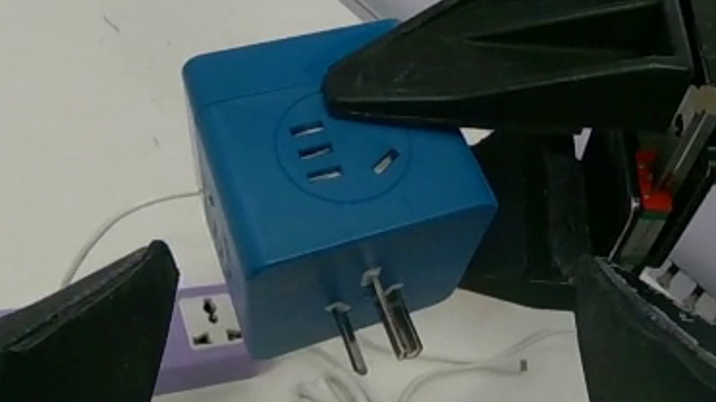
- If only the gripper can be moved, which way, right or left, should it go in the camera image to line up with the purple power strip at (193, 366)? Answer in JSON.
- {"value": "left"}
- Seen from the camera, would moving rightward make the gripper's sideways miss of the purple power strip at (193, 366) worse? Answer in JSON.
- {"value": "yes"}
